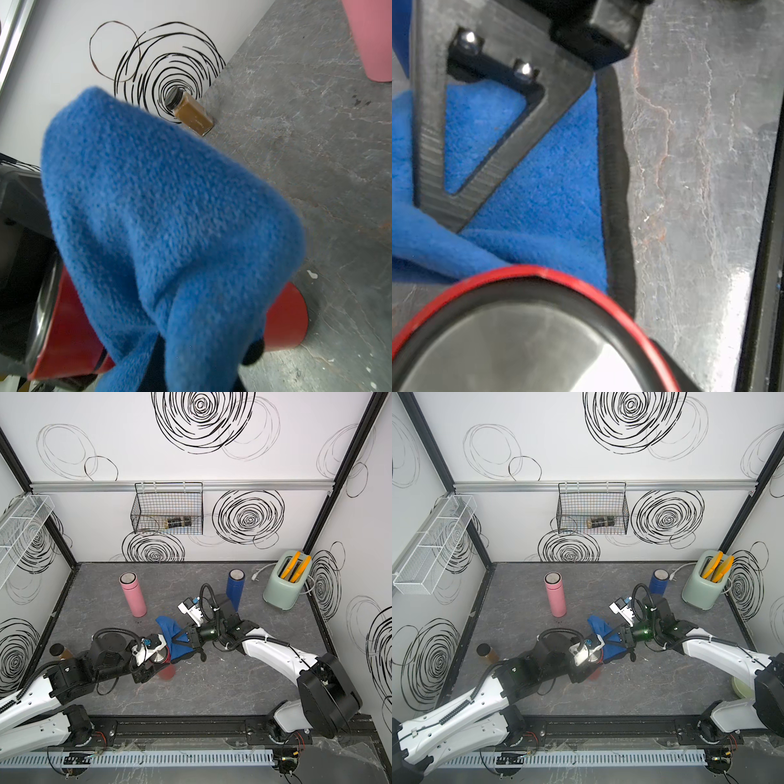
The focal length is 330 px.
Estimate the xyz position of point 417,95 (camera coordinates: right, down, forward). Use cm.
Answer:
(-5.6, -3.1, 9.9)

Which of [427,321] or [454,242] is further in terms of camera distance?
[454,242]

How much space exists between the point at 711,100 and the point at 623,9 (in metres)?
0.333

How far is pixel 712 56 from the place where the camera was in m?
0.438

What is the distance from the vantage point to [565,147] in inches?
4.92

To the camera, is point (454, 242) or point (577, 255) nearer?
point (454, 242)

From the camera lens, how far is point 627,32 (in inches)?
4.14

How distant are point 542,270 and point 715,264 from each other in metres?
0.279

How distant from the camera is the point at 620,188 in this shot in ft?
0.413

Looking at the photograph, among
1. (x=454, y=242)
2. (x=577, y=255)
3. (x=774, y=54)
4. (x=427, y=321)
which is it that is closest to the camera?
(x=427, y=321)

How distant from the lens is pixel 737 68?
43.0 centimetres

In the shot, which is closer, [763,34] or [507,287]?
[507,287]

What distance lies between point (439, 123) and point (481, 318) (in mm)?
65

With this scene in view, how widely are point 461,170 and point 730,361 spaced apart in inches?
10.45

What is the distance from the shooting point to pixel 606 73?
0.136 metres

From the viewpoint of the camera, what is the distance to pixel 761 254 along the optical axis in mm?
337

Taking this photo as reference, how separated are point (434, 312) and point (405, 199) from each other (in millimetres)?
50

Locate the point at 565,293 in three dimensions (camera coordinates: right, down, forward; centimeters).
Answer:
(-0.6, 1.9, 7.3)

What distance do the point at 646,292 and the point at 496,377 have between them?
259mm

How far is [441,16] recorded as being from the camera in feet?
0.307

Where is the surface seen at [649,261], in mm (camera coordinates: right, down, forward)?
(51, 53, 322)

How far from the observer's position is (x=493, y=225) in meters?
0.116

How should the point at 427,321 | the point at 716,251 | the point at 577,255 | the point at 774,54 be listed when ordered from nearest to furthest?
the point at 427,321, the point at 577,255, the point at 716,251, the point at 774,54
